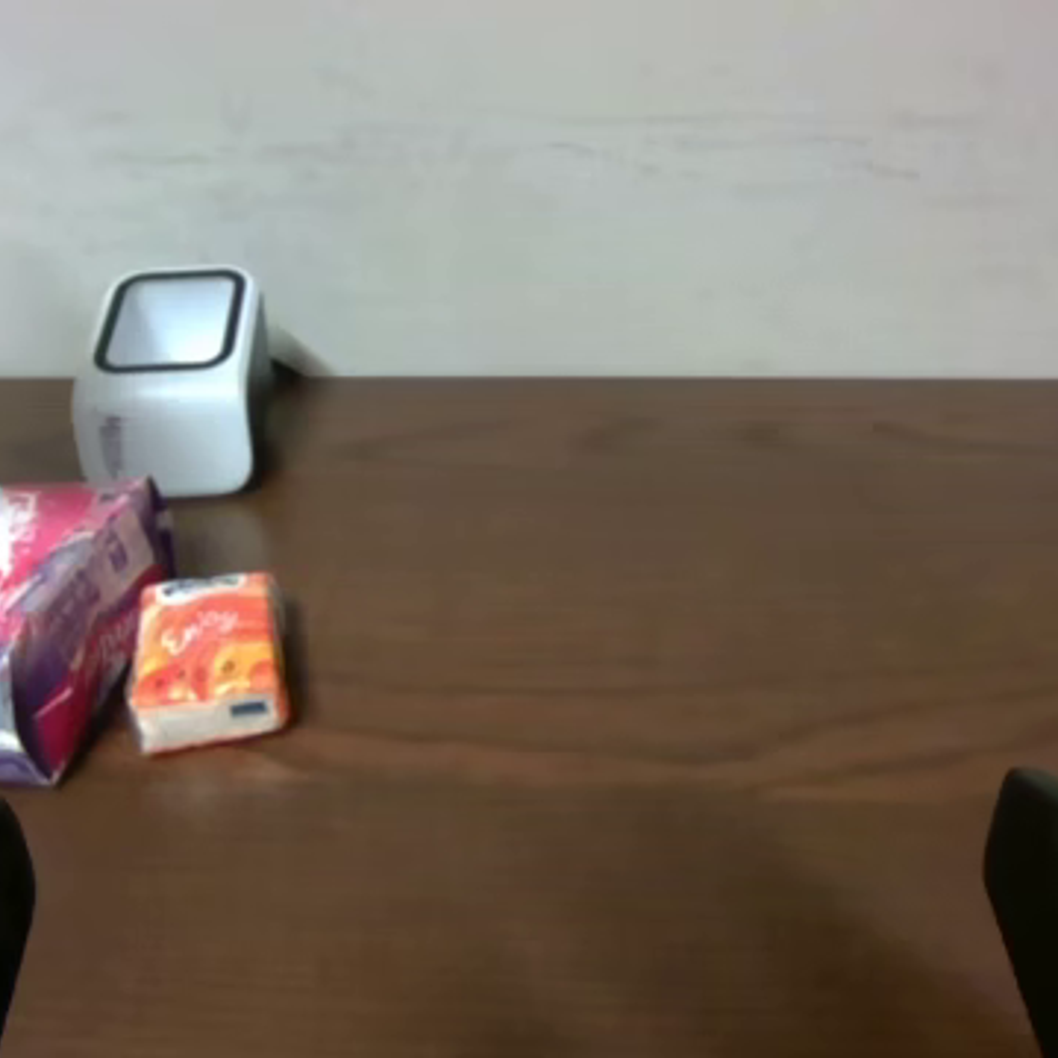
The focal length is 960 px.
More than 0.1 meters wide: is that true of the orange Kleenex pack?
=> No
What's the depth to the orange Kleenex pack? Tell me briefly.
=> Roughly 0.32 meters from the viewpoint.
